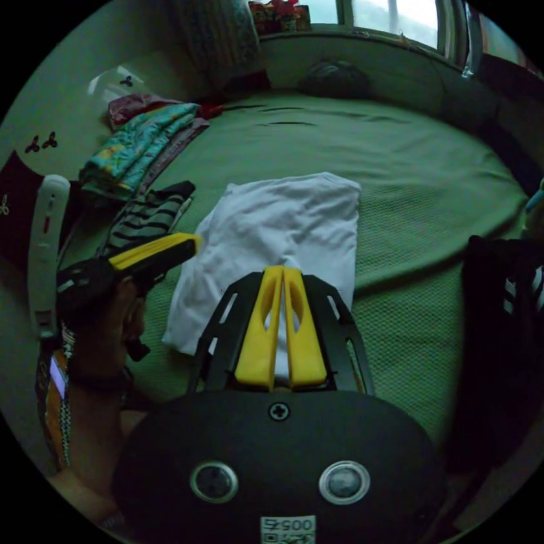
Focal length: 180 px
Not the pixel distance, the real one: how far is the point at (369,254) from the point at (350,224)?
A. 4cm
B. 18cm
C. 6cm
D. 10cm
C.
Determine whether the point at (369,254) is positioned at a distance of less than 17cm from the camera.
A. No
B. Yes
A.
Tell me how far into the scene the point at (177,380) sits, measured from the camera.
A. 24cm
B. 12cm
A.
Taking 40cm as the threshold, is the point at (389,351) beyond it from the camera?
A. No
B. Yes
A.
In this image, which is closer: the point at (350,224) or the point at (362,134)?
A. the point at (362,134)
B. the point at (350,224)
B.
